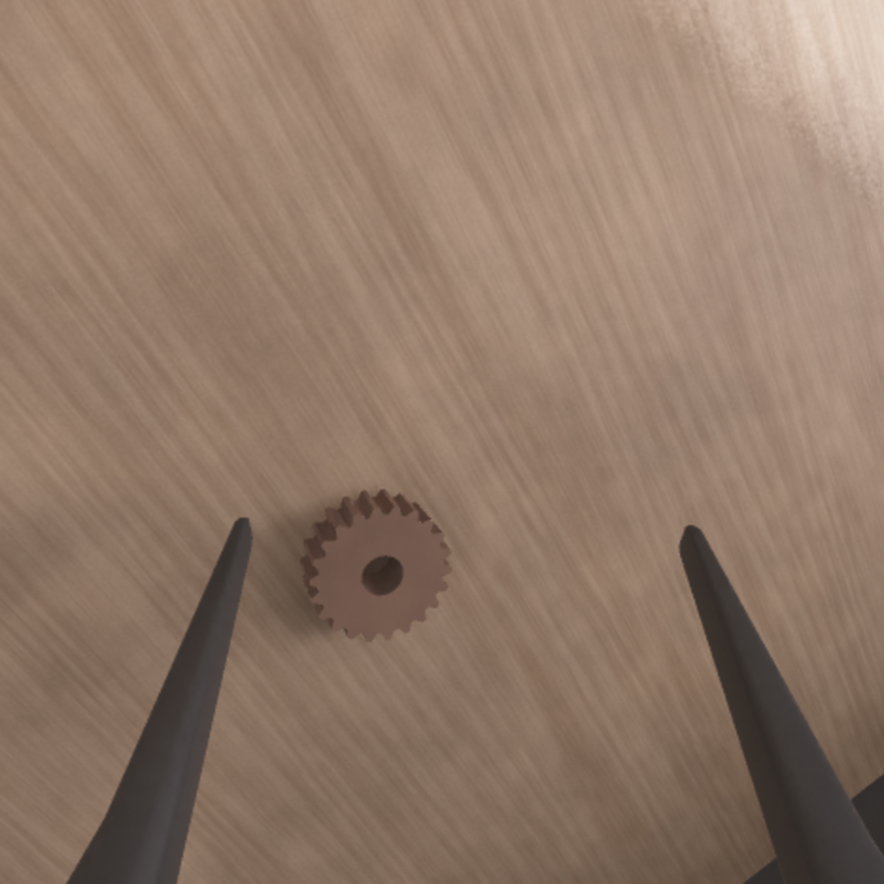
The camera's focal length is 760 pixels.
Is the pointing axis of your fingers within 2 cm of the spot at (371, 541)? Answer in JSON.
Answer: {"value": false}
so is the gear at (388, 586) left of the tool tip or what
Answer in JSON.
Answer: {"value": true}
How much more forward travel do the fingers need to be level with the gear at (388, 586) (cm)? Answer in JSON.
Answer: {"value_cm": 1.5}
If the gripper moves 20 cm in the direction it points, is it still short of the spot at (856, 444), or not? Answer in JSON.
Answer: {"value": false}
From the tips of the fingers, how far is it to the spot at (577, 34) (cm)? Answer in JSON.
Answer: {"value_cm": 11.7}
